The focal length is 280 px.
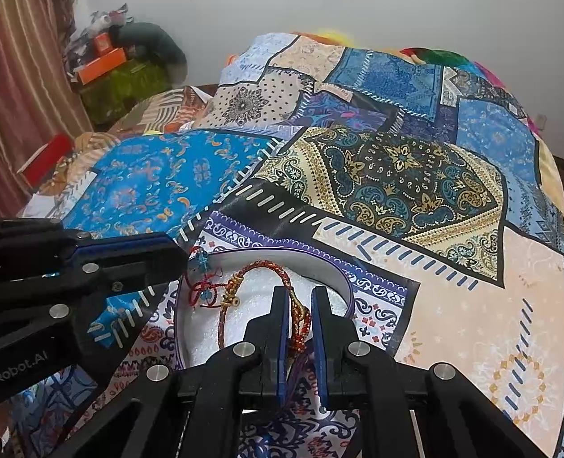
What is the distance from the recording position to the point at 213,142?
0.307m

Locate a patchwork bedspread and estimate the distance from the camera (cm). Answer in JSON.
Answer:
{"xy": [393, 164], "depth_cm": 23.3}

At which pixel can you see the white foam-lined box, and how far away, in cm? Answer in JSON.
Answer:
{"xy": [331, 276], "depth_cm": 15.1}

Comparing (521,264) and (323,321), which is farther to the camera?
(521,264)

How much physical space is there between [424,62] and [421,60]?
1.5 cm

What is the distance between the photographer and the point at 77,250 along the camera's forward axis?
0.100m

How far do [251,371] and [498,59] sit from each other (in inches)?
61.25

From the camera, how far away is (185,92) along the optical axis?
2.991 feet

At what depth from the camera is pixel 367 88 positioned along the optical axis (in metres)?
0.540

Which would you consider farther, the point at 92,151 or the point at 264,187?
the point at 92,151

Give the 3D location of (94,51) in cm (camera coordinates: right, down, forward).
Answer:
(-100.7, -93.4, 98.7)

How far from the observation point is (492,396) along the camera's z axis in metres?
0.116

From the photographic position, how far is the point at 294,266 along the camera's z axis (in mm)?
162

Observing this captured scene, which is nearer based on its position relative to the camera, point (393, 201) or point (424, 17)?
point (393, 201)

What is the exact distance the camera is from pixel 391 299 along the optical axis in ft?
0.554

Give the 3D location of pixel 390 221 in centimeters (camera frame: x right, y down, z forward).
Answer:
(8.9, -0.6, 21.5)

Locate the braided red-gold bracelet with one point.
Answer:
[259, 272]

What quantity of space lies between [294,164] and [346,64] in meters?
0.511

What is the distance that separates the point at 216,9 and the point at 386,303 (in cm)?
161.8

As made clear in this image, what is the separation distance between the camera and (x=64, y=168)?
0.713m
